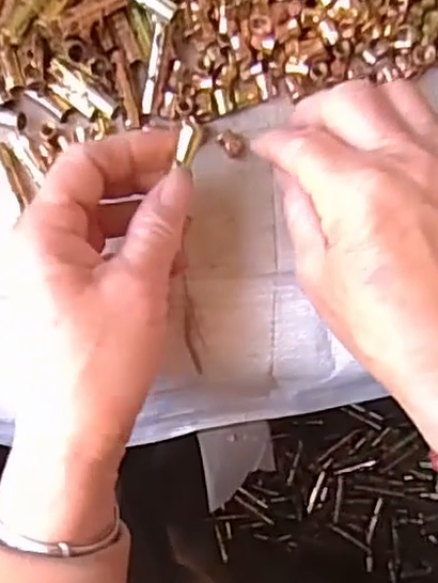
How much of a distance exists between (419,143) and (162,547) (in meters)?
0.421

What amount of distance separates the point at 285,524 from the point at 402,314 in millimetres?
406

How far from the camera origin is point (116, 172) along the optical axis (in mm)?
299

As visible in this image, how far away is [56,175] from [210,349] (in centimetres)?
11.1

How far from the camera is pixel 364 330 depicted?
0.917 feet

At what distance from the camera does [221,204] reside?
349mm

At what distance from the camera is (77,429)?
25.5 centimetres

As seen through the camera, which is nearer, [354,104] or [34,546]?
[34,546]

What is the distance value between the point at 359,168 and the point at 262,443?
0.548 ft

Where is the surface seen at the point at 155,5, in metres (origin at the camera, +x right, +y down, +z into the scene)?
(-0.030, -0.129, 0.345)

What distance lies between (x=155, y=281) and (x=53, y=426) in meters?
0.067

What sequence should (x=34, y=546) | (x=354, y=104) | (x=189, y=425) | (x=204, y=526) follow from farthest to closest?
1. (x=204, y=526)
2. (x=189, y=425)
3. (x=354, y=104)
4. (x=34, y=546)

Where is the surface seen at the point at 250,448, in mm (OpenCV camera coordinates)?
(17, 83, 376)

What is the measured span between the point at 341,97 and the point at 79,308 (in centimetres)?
13.0

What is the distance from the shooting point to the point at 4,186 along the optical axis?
1.151ft

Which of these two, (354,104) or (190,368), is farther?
(190,368)

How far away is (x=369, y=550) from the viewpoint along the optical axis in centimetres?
62.2

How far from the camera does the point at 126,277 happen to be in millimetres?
267

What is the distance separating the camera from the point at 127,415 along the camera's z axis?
0.875 ft

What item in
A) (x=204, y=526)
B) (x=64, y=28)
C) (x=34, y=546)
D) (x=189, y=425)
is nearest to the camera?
(x=34, y=546)

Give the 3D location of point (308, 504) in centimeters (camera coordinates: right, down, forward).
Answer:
(7.9, 18.9, 63.0)

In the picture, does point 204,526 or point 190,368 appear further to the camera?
point 204,526

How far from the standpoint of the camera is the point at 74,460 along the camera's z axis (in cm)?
25.4
